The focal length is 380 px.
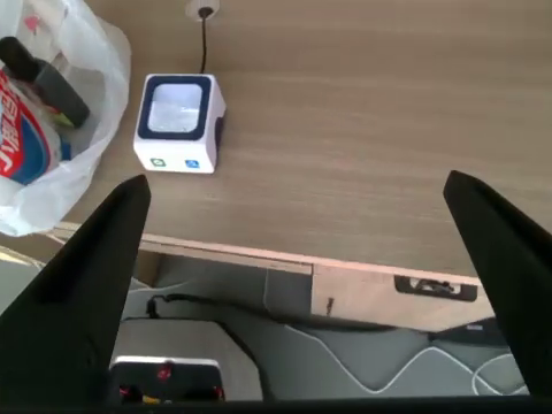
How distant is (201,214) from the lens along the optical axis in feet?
1.457

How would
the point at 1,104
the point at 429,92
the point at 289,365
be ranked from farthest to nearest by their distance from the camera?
the point at 289,365, the point at 429,92, the point at 1,104

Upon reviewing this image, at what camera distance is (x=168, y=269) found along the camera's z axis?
111.7 centimetres

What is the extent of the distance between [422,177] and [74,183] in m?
0.425

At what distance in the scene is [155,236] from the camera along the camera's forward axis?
43.9 cm

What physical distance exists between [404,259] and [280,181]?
0.549ft

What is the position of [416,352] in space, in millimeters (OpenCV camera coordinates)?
(378, 391, 1013)

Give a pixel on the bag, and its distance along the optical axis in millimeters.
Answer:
(20, 115), 431 millimeters

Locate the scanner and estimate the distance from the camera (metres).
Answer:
(178,122), 0.440 metres

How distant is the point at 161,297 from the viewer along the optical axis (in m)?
1.087

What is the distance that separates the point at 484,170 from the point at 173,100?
0.382 meters

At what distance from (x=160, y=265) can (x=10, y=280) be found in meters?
0.496

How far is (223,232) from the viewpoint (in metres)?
0.433

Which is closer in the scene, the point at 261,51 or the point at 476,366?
the point at 261,51

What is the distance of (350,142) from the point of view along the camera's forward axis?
1.561 feet

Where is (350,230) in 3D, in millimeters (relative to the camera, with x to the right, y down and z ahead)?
(84, 27, 427)

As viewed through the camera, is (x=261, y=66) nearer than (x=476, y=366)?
Yes

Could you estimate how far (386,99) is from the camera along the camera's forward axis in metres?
0.499

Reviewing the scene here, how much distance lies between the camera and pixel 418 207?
43.5 centimetres
